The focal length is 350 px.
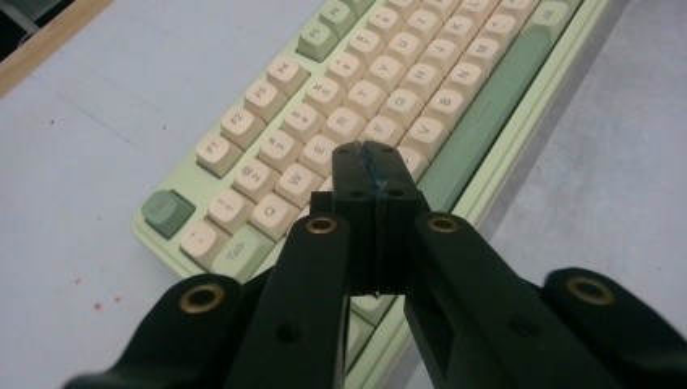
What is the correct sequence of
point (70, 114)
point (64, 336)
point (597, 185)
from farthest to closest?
point (70, 114) → point (64, 336) → point (597, 185)

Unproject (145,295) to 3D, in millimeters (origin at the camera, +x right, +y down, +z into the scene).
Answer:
(-108, 55, 189)

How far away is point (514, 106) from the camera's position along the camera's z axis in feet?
0.55

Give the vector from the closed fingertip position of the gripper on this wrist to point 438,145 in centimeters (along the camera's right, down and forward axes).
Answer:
(3.9, -1.8, 5.5)

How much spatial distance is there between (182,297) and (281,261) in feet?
0.06

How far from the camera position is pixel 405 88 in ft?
0.59

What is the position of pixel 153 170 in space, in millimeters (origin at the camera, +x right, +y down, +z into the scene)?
(-124, -16, 228)

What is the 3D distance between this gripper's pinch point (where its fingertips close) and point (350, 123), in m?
0.07

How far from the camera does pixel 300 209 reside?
0.16m

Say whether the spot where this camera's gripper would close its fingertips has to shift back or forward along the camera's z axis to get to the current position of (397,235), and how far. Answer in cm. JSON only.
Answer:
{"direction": "back", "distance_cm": 2.1}

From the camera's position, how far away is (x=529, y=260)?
0.16 meters

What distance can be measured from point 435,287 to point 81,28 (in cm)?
41.4

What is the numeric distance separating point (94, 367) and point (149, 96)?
18.2 centimetres

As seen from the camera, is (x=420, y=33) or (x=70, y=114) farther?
(x=70, y=114)

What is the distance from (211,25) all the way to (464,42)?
205 millimetres

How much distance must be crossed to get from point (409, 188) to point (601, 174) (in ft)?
0.44

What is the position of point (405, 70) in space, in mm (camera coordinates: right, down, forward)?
(33, -66, 185)

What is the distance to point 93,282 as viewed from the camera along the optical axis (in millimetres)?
200

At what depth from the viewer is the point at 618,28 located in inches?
7.95

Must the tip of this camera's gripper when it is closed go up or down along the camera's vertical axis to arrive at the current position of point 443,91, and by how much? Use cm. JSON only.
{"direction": "up", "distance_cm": 4.6}

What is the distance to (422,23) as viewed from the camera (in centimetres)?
19.1

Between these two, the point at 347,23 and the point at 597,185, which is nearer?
the point at 597,185

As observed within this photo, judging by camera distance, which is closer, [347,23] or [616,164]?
[616,164]

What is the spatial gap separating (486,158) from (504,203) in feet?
0.09

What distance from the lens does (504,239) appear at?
0.16 metres

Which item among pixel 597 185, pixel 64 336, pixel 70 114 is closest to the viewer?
pixel 597 185

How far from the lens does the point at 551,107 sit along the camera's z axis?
189 millimetres
